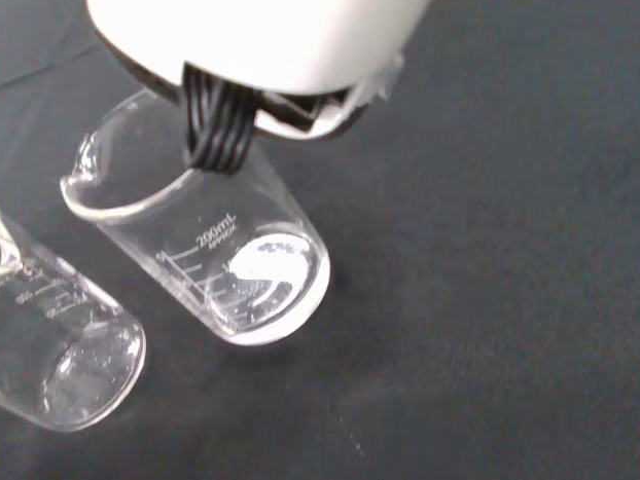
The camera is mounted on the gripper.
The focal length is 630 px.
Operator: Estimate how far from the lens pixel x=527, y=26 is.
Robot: Roughly 328mm from the viewpoint.
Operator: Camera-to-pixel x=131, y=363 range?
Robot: Around 293mm.
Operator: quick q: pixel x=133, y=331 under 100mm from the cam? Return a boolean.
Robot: False
